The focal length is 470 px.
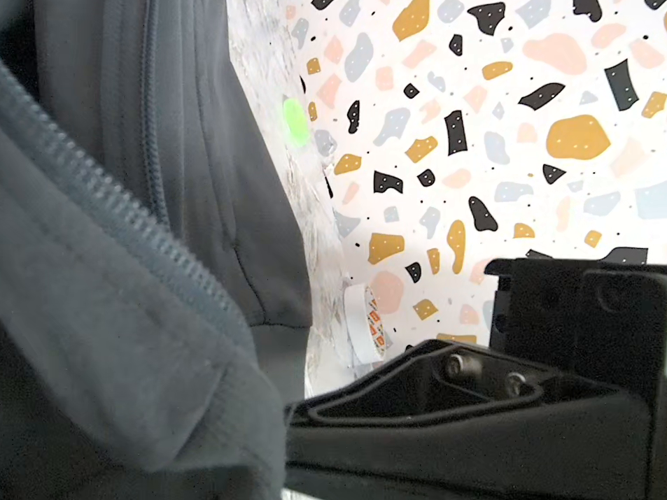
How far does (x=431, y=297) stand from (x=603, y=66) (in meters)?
0.330

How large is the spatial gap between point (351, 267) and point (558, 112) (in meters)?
0.315

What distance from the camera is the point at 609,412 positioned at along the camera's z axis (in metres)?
0.108

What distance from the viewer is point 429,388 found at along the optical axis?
0.472 ft

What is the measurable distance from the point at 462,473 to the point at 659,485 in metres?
0.039

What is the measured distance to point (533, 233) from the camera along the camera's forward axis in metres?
0.671

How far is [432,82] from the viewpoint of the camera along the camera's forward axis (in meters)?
0.680

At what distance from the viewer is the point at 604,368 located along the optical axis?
121 mm

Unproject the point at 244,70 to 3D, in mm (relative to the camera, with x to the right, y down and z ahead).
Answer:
(-84, -153, 425)

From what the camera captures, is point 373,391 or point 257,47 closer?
point 373,391

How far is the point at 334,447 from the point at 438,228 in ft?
1.996

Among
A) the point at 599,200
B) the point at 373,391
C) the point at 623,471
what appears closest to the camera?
the point at 623,471

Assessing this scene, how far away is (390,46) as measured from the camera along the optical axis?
2.251ft

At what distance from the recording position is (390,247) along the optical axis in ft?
2.306

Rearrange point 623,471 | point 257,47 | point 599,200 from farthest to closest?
point 599,200
point 257,47
point 623,471

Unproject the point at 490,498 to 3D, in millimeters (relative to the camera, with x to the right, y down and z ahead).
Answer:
(31, 48, 105)

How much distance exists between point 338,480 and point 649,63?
69.2 centimetres

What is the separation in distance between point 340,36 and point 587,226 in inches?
15.73

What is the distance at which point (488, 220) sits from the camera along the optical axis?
67.9 centimetres

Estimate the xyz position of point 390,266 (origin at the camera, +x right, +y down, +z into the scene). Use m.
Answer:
(0.073, 0.024, 0.705)

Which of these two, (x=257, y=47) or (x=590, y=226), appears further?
(x=590, y=226)

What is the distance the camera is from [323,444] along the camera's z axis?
0.332ft
